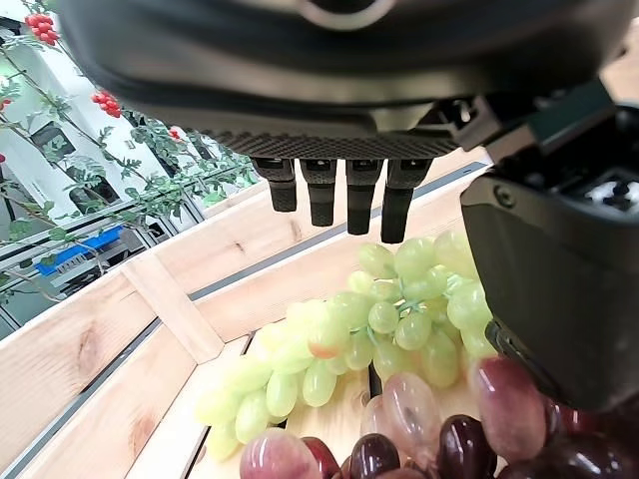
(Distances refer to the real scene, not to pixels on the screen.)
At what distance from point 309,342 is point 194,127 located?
5.54 inches

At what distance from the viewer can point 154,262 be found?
320 mm

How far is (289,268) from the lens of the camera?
321 millimetres

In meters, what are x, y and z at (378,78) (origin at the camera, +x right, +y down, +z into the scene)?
(0.007, -0.028, 0.050)

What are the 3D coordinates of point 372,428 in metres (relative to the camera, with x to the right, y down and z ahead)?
(0.015, 0.068, 0.115)

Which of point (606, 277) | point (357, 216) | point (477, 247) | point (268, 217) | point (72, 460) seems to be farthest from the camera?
point (268, 217)

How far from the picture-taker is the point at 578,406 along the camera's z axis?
0.245ft

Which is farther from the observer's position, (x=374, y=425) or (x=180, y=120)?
(x=374, y=425)

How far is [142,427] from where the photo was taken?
0.253 meters

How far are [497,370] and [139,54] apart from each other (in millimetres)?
108

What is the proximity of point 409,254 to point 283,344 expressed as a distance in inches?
4.17

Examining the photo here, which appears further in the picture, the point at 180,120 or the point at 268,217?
the point at 268,217

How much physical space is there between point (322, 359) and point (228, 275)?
188 millimetres

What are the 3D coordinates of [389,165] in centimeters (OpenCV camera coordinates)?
(2.5, -3.8, 13.5)

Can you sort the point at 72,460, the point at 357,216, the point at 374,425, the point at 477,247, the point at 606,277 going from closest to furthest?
the point at 606,277
the point at 477,247
the point at 374,425
the point at 357,216
the point at 72,460

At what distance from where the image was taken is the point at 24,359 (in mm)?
209

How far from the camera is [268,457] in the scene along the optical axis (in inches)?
3.69

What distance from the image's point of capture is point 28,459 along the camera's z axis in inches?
7.37

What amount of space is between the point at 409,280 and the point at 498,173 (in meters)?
0.126

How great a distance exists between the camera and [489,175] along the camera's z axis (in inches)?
2.56

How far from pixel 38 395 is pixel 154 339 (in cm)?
9.5

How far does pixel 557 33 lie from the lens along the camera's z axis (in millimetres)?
42
